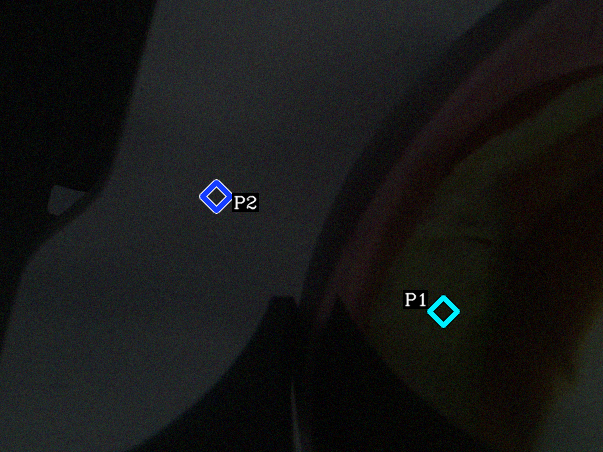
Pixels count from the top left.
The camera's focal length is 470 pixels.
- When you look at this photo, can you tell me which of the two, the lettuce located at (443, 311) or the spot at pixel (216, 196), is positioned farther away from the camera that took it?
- the spot at pixel (216, 196)
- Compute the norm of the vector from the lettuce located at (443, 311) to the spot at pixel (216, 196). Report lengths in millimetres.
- approx. 142 millimetres
